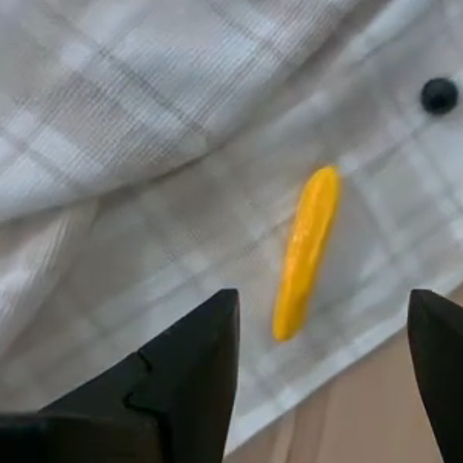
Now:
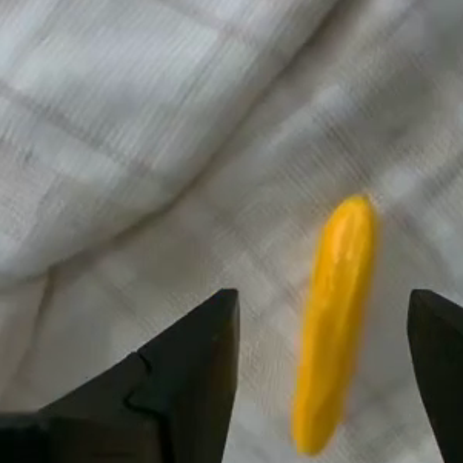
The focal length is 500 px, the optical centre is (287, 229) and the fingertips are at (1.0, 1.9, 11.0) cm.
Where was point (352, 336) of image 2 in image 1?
[320, 257]
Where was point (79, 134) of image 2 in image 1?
[156, 96]
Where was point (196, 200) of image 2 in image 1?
[218, 158]
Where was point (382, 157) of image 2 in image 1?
[343, 145]
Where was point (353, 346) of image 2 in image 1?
[319, 264]
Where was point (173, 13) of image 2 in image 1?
[226, 25]
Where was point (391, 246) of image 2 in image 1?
[344, 203]
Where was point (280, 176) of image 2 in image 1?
[281, 147]
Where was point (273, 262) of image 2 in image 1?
[266, 206]
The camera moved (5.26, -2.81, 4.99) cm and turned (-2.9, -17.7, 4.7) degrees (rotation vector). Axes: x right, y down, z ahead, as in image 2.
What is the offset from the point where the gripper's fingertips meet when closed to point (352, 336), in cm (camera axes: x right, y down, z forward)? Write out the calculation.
Same point in image 1: (320, 257)
Lens distortion: small
With the camera's turn undone = (320, 257) rotated by (2.9, 17.7, -4.7) degrees = (485, 223)
Disparity in x = 485 - 352 = 133 px
Pixels from centre = 485 - 287 = 198 px
Depth = (focal length · move right - pixels from centre · move ahead) / disparity = (500 · 5.26 - 198 · 4.99) / 133 = (2630 - 988.02) / 133 = 1641.98 / 133 = 12.3 cm
Right of the camera = (x - centre x) · depth / focal length = (352 - 287) · 12.3 / 500 = 1.6 cm
Down from the camera = (y - centre y) · depth / focal length = (336 - 229) · 12.3 / 500 = 2.6 cm
From the fingertips = (right, down, depth) - fingertips = (1.6, 2.6, 12.3) - (1.0, 1.9, 11.0) = (0.6, 0.7, 1.3) cm
Between the fingers? maybe
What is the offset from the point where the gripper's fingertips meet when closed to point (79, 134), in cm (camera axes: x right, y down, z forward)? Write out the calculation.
Same point in image 1: (156, 96)
Lens distortion: small
With the camera's turn undone = (156, 96) rotated by (2.9, 17.7, -4.7) degrees = (301, 78)
Disparity in x = 301 - 79 = 222 px
Pixels from centre = 301 - 287 = 14 px
Depth = (focal length · move right - pixels from centre · move ahead) / disparity = (500 · 5.26 - 14 · 4.99) / 222 = (2630 - 69.86) / 222 = 2560.14 / 222 = 11.5 cm
Right of the camera = (x - centre x) · depth / focal length = (79 - 287) · 11.5 / 500 = -4.8 cm
Down from the camera = (y - centre y) · depth / focal length = (134 - 229) · 11.5 / 500 = -2.2 cm
From the fingertips = (right, down, depth) - fingertips = (-4.8, -2.2, 11.5) - (1.0, 1.9, 11.0) = (-5.8, -4.1, 0.5) cm
Between the fingers? no
